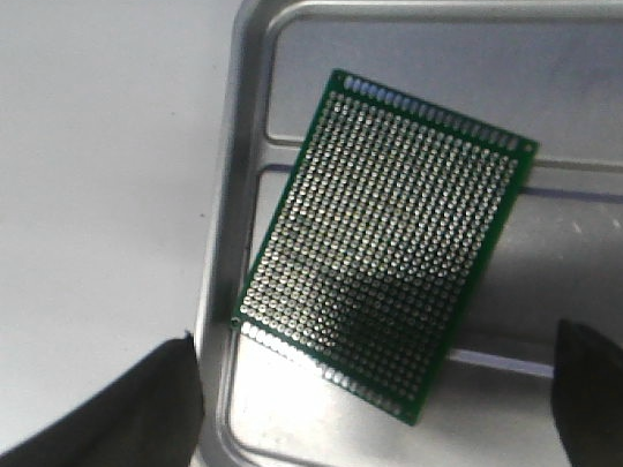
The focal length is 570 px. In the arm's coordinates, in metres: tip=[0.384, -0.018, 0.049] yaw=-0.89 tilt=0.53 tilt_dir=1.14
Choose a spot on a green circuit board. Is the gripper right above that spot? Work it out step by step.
Green circuit board: at (400, 190)
Spot straight below the gripper: (415, 351)
Offset right in the image ≈ -0.002 m
Offset up in the image ≈ 0.044 m
Image right, in the arm's axes = (cos(yaw), sin(yaw)) = (cos(-0.89), sin(-0.89)) = (0.629, -0.777)
Image up, in the arm's axes = (-sin(yaw), cos(yaw)) = (0.777, 0.629)
Move = offset right × image right + offset up × image up = -0.002 × (0.629, -0.777) + 0.044 × (0.777, 0.629) = (0.033, 0.029) m
Goal = tip + move = (0.384, -0.018) + (0.033, 0.029) = (0.417, 0.011) m
Distance to move = √(0.033² + 0.029²) = 0.044 m
Lined up (within 0.02 m)? 0.044 ≥ 0.02, so no
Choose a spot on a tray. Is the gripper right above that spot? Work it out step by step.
Tray: at (608, 65)
Spot straight below the gripper: (415, 351)
Offset right in the image ≈ 0.053 m
Offset up in the image ≈ 0.072 m
Image right, in the arm's axes = (cos(yaw), sin(yaw)) = (cos(-0.89), sin(-0.89)) = (0.629, -0.777)
Image up, in the arm's axes = (-sin(yaw), cos(yaw)) = (0.777, 0.629)
Move = offset right × image right + offset up × image up = 0.053 × (0.629, -0.777) + 0.072 × (0.777, 0.629) = (0.089, 0.004) m
Goal = tip + move = (0.384, -0.018) + (0.089, 0.004) = (0.473, -0.014) m
Distance to move = √(0.089² + 0.004²) = 0.089 m
Lined up (within 0.02 m)? 0.089 ≥ 0.02, so no
